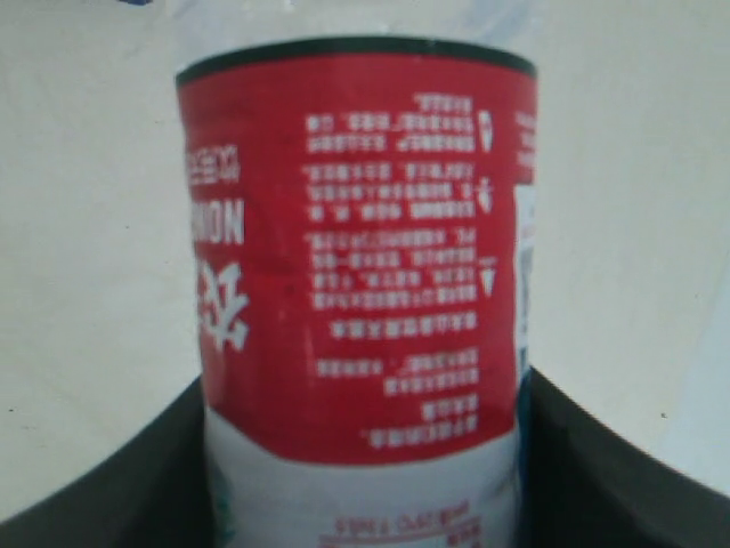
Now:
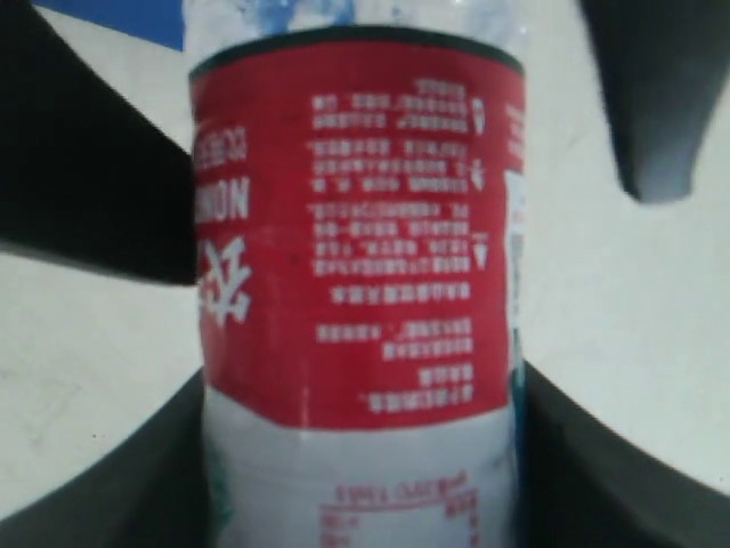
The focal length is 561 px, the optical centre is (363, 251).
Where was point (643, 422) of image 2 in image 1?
[573, 348]
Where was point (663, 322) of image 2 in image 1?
[587, 249]
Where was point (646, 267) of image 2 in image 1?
[567, 195]
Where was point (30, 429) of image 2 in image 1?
out of view
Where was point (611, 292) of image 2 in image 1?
[536, 222]
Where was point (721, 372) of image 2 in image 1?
[644, 295]
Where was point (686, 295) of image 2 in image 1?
[607, 221]
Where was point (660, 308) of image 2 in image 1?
[584, 236]
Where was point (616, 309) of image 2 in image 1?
[541, 239]
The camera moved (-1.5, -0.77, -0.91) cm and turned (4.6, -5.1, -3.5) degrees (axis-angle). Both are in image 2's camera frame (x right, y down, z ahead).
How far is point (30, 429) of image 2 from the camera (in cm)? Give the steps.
In image 1: out of view, so can't triangulate
Depth by eye ≈ 26.9 cm
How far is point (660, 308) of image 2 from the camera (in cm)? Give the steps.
In image 1: (584, 236)
Lens distortion: small
Corrected for the turn = (584, 236) rotated by (-4.6, 5.1, 3.5) degrees = (644, 297)
Disparity in x = 644 - 660 = -16 px
Pixels from centre = 644 - 363 = 281 px
Depth = (focal length × move right - pixels from centre × move ahead) / disparity = (561 × (-1.5) - 281 × (-0.91)) / (-16) = (-841.5 - (-255.71)) / (-16) = -585.79 / (-16) = 36.6 cm
